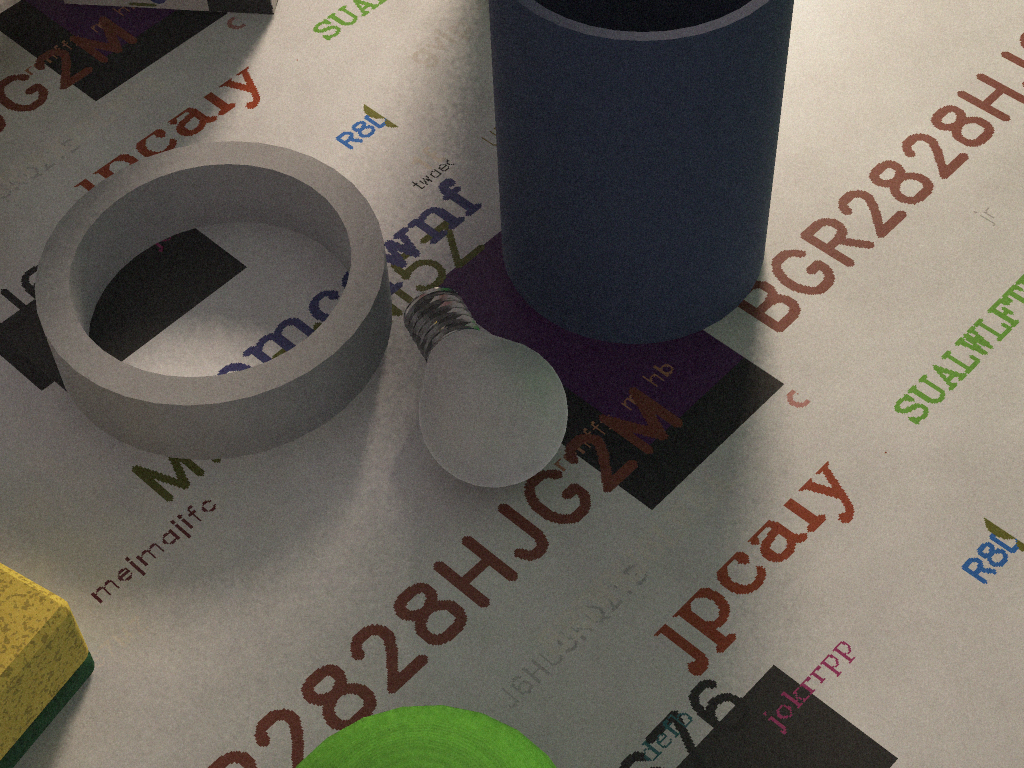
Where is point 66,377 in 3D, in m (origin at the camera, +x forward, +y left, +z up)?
(0.476, 0.118, 0.002)

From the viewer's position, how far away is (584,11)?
49.0cm

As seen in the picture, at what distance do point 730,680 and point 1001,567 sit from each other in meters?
0.076

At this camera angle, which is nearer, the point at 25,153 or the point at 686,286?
the point at 686,286

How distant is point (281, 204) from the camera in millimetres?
516

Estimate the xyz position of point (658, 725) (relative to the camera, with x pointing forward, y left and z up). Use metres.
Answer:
(0.423, -0.034, -0.080)

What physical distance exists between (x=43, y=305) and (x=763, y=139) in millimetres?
194

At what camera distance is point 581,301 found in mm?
484

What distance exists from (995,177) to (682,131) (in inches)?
5.49

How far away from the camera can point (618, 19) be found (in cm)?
49.5

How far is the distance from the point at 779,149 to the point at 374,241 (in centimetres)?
13.1

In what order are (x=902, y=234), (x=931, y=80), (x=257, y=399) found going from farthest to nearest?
(x=931, y=80)
(x=902, y=234)
(x=257, y=399)

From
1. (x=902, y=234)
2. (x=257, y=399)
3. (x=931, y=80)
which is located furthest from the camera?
(x=931, y=80)

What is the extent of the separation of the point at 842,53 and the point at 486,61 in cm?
11.1

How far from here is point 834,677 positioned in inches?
16.91

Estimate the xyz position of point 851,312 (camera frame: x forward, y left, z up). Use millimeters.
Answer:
(498, -94, 20)

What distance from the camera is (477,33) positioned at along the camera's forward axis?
22.54 inches

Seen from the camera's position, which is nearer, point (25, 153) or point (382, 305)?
point (382, 305)

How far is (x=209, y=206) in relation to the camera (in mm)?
520

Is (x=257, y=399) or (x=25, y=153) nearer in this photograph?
(x=257, y=399)

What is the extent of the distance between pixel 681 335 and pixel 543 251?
0.153ft

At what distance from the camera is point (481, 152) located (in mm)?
540

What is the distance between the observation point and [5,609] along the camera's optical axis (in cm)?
41.4
